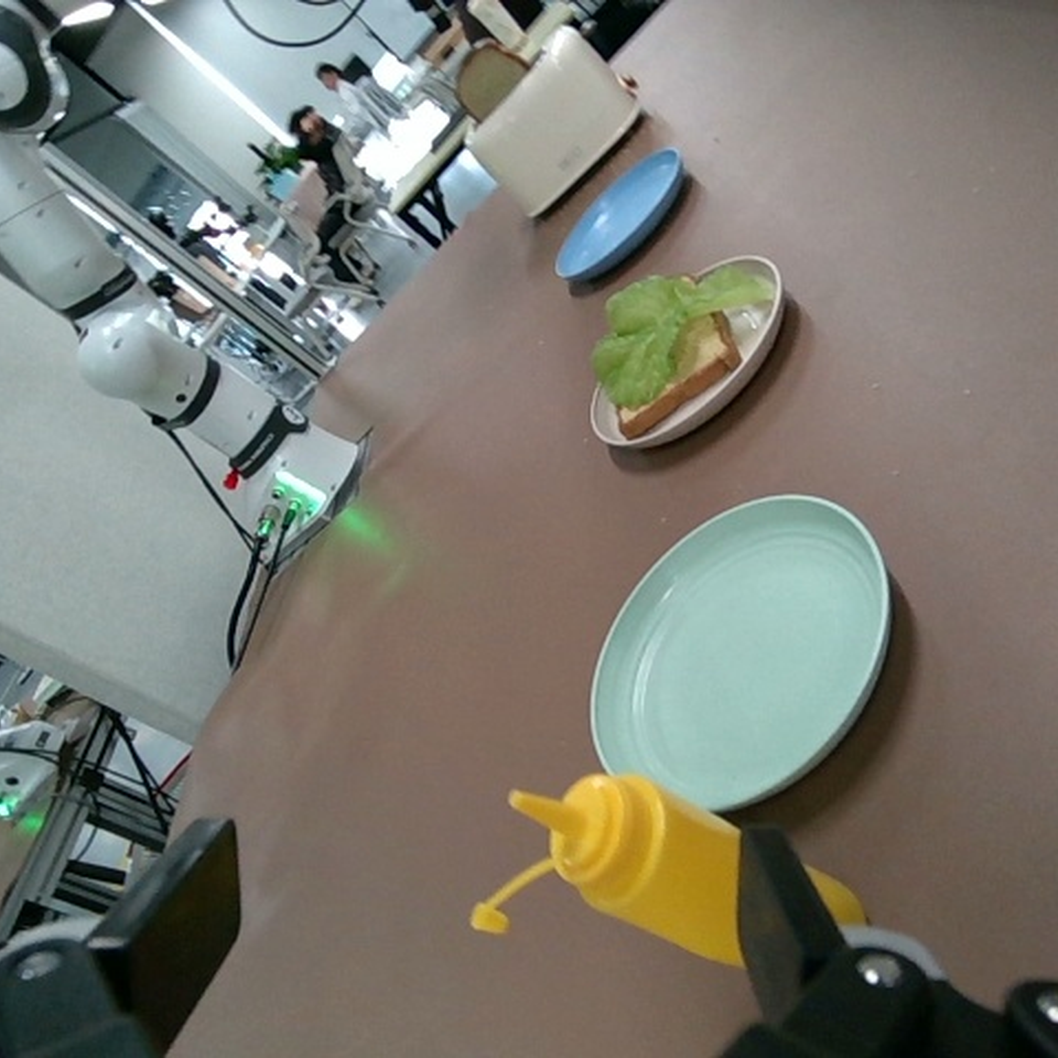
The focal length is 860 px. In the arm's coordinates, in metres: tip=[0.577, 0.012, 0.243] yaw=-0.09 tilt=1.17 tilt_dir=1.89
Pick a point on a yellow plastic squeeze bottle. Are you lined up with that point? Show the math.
Yellow plastic squeeze bottle: pixel (651, 860)
Where the gripper would land, going straight down: below the image
Gap right in the image ≈ -0.044 m
Gap up in the image ≈ 0.058 m
Image right, in the arm's axes = (cos(yaw), sin(yaw)) = (cos(-0.09), sin(-0.09)) = (0.996, -0.090)
Image up, in the arm's axes = (-sin(yaw), cos(yaw)) = (0.090, 0.996)
Move = gap right * image right + gap up * image up = -0.044 * (0.996, -0.090) + 0.058 * (0.090, 0.996) = (-0.039, 0.062) m
New position = tip + move = (0.577, 0.012) + (-0.039, 0.062) = (0.538, 0.074) m
Distance to move = sqrt((-0.039)^2 + 0.062^2) = 0.073 m
Lined up (within 0.02 m)? 0.073 >= 0.02, so no
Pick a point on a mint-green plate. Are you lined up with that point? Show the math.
Mint-green plate: pixel (739, 662)
Where the gripper would land, going straight down: below the image
Gap right in the image ≈ -0.061 m
Gap up in the image ≈ 0.237 m
Image right, in the arm's axes = (cos(yaw), sin(yaw)) = (cos(-0.09), sin(-0.09)) = (0.996, -0.090)
Image up, in the arm's axes = (-sin(yaw), cos(yaw)) = (0.090, 0.996)
Move = gap right * image right + gap up * image up = -0.061 * (0.996, -0.090) + 0.237 * (0.090, 0.996) = (-0.039, 0.242) m
New position = tip + move = (0.577, 0.012) + (-0.039, 0.242) = (0.538, 0.254) m
Distance to move = sqrt((-0.039)^2 + 0.242^2) = 0.245 m
Lined up (within 0.02 m)? 0.245 >= 0.02, so no
